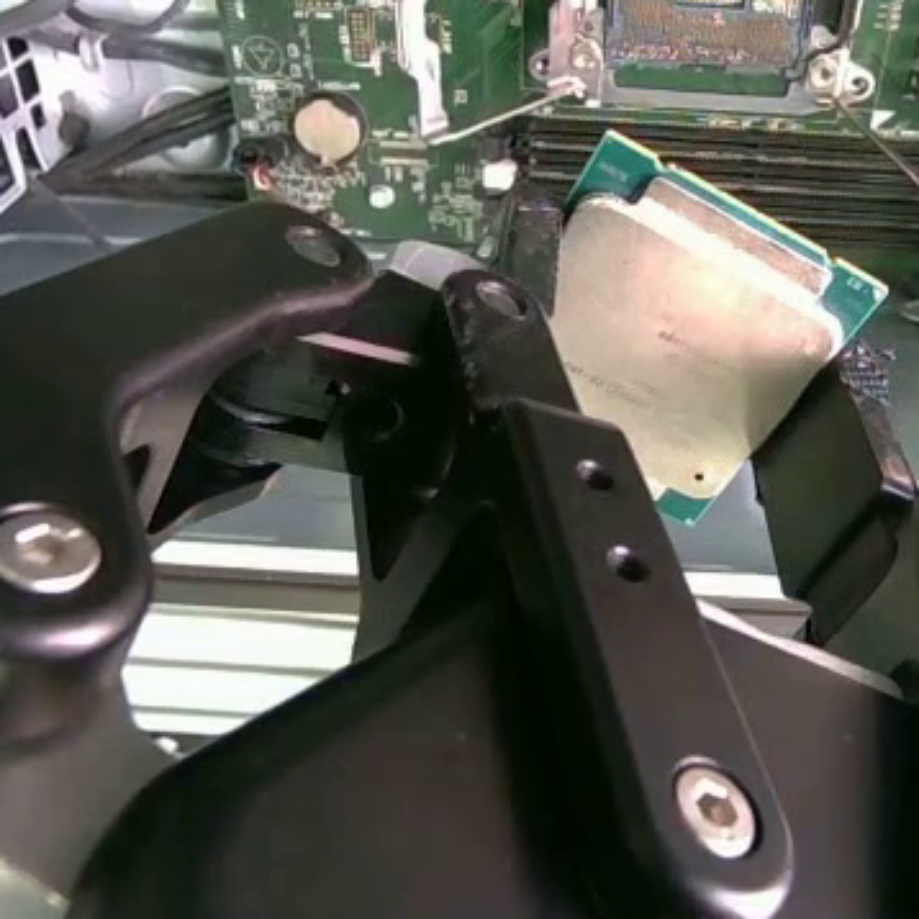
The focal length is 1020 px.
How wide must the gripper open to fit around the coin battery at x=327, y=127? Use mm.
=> roughly 22 millimeters
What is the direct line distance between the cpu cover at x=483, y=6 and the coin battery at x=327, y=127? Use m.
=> roughly 0.061 meters
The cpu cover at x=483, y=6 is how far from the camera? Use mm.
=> roughly 294 millimeters
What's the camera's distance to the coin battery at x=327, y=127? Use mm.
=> roughly 311 millimeters
